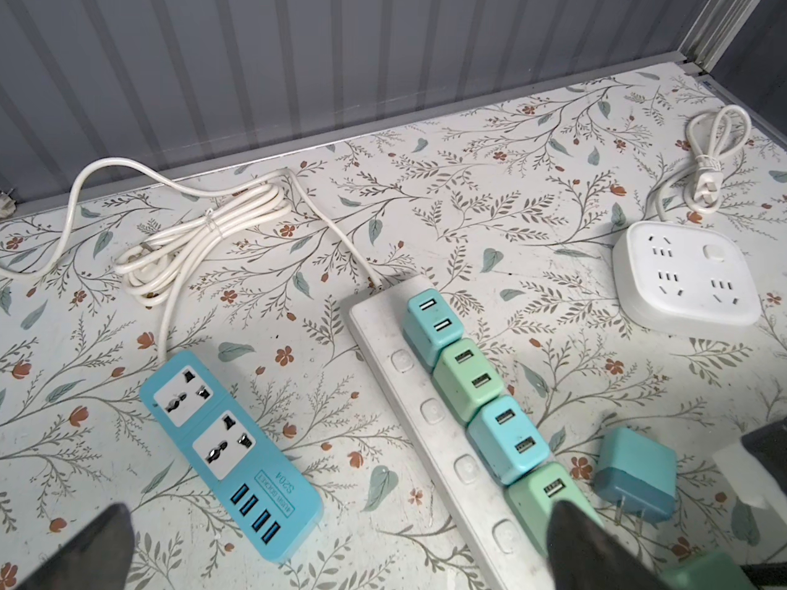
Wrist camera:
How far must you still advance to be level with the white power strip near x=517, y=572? ~9.1 cm
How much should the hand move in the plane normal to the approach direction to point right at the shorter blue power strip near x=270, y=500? left: 4.3 cm and down: 15.5 cm
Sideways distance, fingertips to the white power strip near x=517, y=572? right: 11.0 cm
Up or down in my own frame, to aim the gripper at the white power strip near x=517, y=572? down
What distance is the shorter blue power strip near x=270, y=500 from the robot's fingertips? ~20.5 cm
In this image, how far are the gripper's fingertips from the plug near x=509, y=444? ~18.8 cm
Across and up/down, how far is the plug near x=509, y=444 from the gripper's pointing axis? right: 10.3 cm and down: 10.1 cm
